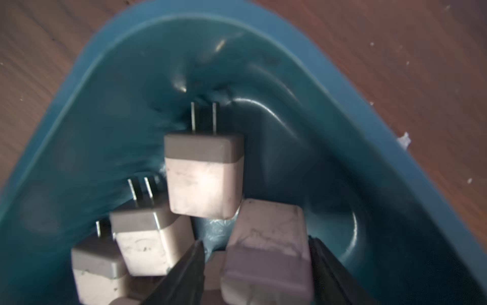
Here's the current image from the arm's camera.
Image-frame vertical shift to point the jaws at the pink plug located at (265, 238): up
